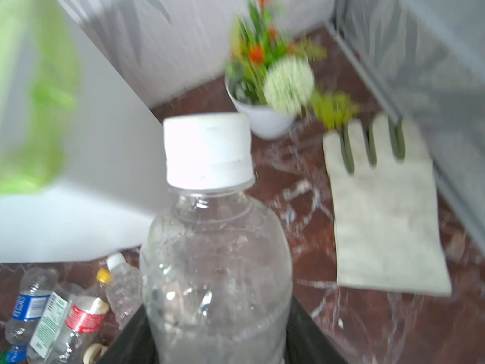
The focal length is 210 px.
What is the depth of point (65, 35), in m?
0.209
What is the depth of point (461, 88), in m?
0.301
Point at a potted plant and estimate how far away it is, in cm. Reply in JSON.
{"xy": [272, 90], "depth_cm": 27.3}
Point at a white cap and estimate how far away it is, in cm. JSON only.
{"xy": [206, 141], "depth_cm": 6.8}
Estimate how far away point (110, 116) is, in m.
0.255
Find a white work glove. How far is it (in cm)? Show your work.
Pixel: (390, 255)
Endpoints: (376, 117), (394, 290)
Size in pixels = sqrt((394 - 376)**2 + (290 - 117)**2) = 174 px
Real size ~ 25.0 cm
Distance from the camera = focal length * real size / size in pixels = 210 * 25.0 / 174 = 30.2 cm
